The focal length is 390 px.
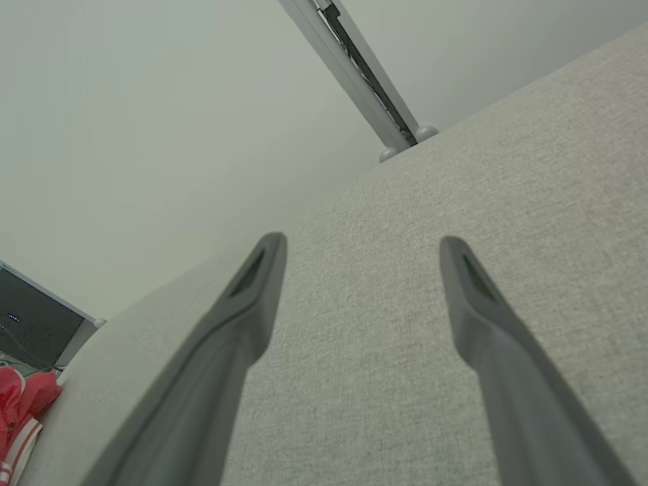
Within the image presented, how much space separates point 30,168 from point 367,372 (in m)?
0.92

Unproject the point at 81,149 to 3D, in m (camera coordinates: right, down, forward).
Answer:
(-0.474, -0.185, 0.800)

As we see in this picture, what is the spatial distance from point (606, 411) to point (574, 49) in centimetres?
61.3

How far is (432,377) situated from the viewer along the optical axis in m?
0.19

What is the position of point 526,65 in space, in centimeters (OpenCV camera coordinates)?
(31.9, -28.1, 57.2)

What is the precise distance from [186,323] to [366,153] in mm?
443

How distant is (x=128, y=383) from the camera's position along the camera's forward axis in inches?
16.39

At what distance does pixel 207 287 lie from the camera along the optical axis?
46.4cm

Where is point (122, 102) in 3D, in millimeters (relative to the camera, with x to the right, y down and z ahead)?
(-359, -252, 721)

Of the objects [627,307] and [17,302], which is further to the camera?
[17,302]

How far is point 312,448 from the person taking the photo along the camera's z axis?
0.682 feet

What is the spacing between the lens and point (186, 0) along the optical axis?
1.952ft

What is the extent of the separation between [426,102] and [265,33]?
0.927 ft

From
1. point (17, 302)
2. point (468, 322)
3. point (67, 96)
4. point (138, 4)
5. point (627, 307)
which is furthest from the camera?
point (17, 302)

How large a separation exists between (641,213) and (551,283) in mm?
54

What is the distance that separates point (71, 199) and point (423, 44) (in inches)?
31.10

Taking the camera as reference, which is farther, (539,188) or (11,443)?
(11,443)

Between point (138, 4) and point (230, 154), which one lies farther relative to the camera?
point (230, 154)

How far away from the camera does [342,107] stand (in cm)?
66.6

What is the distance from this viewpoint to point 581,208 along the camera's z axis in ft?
0.63

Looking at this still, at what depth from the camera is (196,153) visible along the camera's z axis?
2.519 feet

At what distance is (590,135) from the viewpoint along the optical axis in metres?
0.22

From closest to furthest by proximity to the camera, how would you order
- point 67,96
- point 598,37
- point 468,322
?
point 468,322 < point 598,37 < point 67,96
